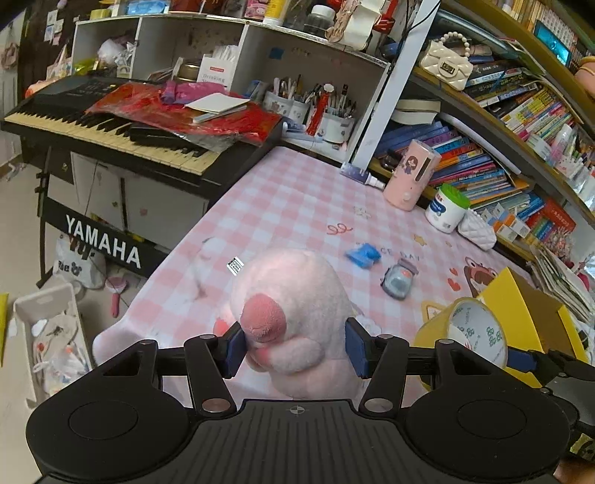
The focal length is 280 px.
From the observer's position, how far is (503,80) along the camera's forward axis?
19.27 inches

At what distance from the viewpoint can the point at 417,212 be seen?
0.682 metres

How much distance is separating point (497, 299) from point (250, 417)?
458 mm

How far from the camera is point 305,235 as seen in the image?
446 mm

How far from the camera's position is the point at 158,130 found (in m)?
0.458

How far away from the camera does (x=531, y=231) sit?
0.773 meters

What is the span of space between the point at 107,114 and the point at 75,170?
29.14 inches

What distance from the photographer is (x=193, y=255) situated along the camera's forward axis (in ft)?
1.119

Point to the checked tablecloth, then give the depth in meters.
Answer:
(283, 201), 0.500 meters

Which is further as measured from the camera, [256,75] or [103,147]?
[256,75]

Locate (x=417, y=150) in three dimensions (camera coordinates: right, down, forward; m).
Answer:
(0.272, -0.244, 0.565)

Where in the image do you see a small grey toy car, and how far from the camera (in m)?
(398, 279), 0.387 m

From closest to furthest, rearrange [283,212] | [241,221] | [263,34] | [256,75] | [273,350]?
[273,350] < [241,221] < [283,212] < [263,34] < [256,75]

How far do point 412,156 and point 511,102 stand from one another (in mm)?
414

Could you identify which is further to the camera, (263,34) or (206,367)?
(263,34)

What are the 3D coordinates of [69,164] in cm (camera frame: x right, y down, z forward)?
(-148.4, -59.5, 126.3)

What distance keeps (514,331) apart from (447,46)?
65.6 cm

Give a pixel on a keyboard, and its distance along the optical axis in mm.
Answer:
[112,127], 488 mm

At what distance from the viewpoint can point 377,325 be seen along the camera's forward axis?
356mm

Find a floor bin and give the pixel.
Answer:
(48,335)

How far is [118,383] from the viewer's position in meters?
0.060

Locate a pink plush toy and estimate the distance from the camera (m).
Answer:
[294,298], 0.126 m
